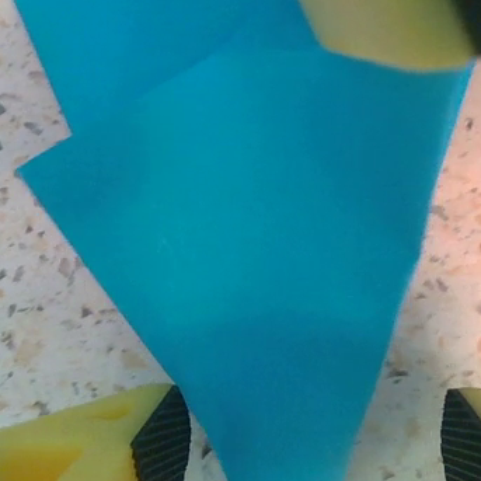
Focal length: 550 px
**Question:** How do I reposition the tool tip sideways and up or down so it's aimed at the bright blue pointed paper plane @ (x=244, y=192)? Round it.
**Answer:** left 1cm, up 3cm

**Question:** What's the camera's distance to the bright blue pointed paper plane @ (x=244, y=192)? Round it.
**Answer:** 11cm

